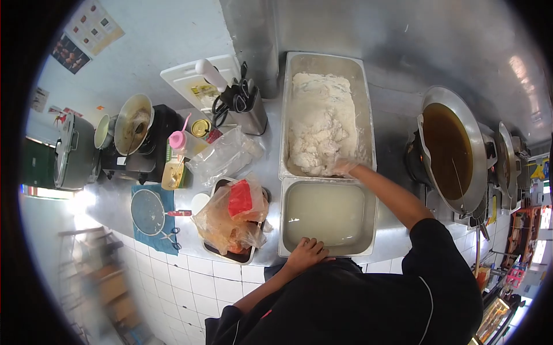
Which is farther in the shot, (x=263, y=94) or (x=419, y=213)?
(x=263, y=94)

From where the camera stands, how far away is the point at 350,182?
541mm

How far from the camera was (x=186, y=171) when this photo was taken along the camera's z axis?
68.4 cm

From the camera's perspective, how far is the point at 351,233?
60.4cm

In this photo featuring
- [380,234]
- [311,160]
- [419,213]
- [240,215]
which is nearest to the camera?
[419,213]

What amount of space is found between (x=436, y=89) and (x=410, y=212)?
1.765 ft

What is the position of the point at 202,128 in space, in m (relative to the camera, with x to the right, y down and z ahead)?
(-0.332, -0.157, 0.573)

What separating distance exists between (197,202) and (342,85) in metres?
0.82

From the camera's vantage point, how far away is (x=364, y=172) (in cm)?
47.8

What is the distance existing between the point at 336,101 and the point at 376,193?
478 millimetres

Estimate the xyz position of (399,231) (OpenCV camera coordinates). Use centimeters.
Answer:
(46.6, 26.4, 64.2)

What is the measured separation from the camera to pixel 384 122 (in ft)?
2.59

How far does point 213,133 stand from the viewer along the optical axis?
601 mm

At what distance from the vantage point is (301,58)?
628mm

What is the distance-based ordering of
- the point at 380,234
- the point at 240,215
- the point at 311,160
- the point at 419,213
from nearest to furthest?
the point at 419,213 < the point at 240,215 < the point at 311,160 < the point at 380,234

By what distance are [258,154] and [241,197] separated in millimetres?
236

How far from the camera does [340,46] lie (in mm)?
578

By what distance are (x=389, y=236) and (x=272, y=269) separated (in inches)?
20.10

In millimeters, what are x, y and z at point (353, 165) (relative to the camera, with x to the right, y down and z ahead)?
(187, -19, 527)

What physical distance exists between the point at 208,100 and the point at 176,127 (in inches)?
12.49

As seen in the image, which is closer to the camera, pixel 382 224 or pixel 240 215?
pixel 240 215

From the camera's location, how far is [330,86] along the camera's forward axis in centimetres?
74.0
